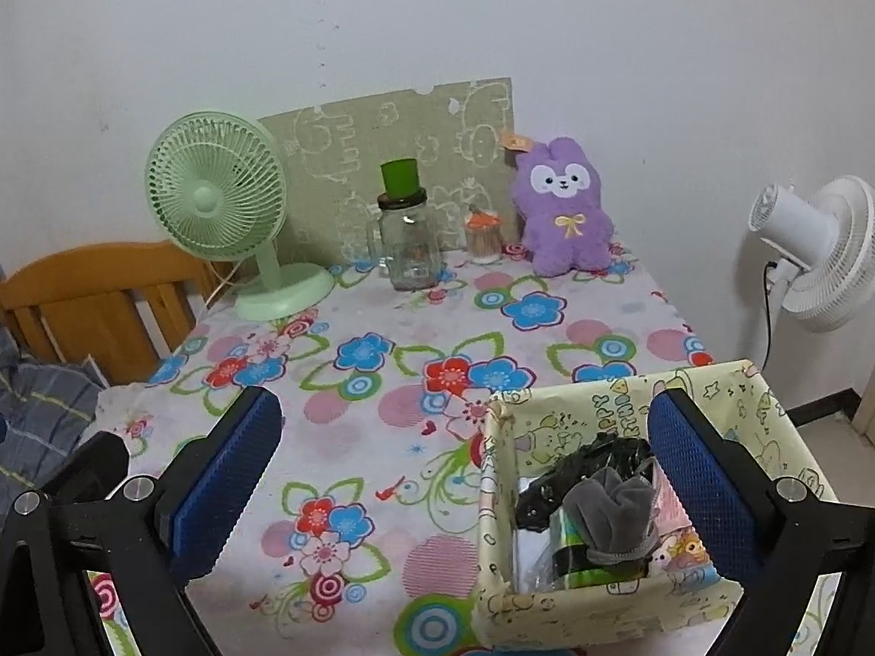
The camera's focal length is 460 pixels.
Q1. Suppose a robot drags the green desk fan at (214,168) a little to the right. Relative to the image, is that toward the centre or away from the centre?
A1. toward the centre

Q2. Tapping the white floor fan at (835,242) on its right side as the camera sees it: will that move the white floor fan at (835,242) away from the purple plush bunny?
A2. no

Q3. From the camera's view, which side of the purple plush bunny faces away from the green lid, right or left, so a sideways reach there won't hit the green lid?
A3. right

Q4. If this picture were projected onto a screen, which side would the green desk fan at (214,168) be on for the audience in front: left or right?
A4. left

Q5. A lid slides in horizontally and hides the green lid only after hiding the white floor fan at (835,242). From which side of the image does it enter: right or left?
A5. right

